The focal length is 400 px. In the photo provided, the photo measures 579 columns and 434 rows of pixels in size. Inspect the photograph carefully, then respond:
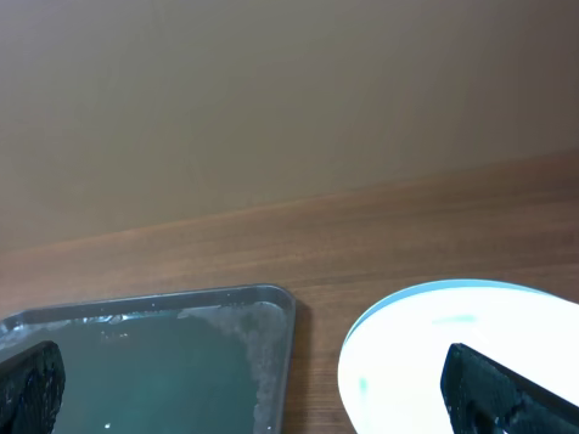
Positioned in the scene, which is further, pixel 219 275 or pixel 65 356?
pixel 219 275

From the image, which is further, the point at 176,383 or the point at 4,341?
the point at 4,341

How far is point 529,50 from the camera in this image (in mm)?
491

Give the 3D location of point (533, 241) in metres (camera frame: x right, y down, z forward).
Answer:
(0.240, 0.024, 0.412)

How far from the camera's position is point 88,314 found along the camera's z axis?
456 millimetres

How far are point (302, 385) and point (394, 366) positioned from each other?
7.2cm

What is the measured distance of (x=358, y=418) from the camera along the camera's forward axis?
0.848ft

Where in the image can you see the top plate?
(439, 351)

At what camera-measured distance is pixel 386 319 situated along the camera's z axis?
0.329 meters

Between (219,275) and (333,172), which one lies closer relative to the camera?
(219,275)

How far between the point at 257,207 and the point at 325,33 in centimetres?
26.3

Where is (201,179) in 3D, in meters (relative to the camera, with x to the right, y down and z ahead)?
(-0.136, -0.058, 0.598)

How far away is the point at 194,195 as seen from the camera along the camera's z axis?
2.006 ft

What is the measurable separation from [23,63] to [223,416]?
1.795 feet

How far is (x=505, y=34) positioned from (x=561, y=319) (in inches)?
13.51

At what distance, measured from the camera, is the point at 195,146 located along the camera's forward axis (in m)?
0.572

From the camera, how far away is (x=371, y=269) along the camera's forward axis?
0.427 metres

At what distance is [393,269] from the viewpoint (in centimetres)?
42.0
